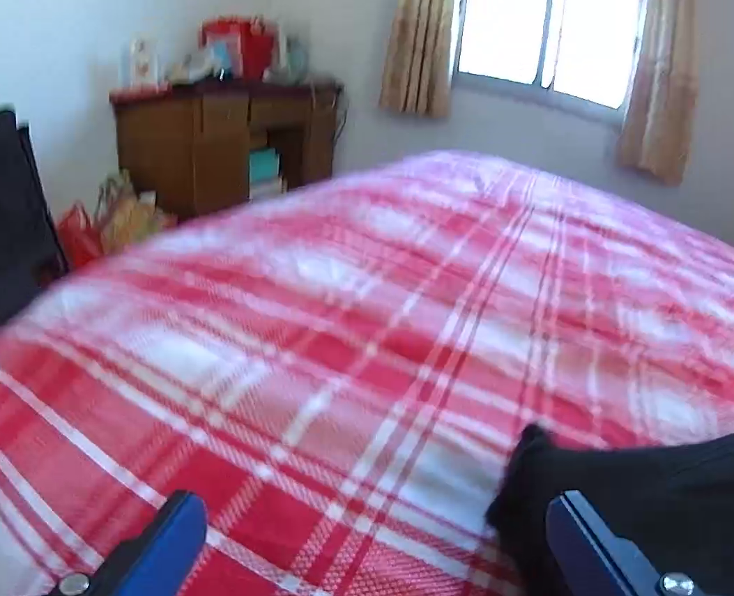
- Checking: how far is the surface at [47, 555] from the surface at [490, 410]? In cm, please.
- The distance is about 25.5 cm.
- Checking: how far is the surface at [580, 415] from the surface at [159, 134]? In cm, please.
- The distance is about 184.9 cm.
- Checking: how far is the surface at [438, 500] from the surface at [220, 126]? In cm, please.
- The distance is about 175.5 cm.
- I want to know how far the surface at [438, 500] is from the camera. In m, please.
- The depth is 0.183 m.
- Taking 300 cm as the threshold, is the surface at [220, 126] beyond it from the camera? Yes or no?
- No.
